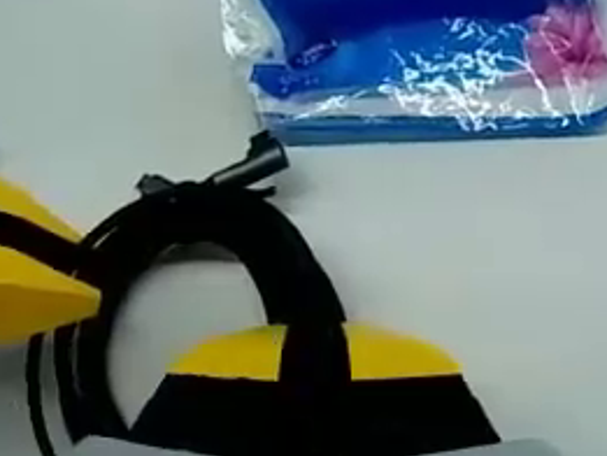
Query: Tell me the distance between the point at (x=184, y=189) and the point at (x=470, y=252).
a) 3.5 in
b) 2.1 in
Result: a
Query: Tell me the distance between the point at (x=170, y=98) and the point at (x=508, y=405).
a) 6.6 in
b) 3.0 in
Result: a
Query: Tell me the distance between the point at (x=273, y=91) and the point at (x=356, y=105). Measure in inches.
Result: 1.2 in
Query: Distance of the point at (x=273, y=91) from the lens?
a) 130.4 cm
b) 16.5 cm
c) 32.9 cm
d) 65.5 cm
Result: b
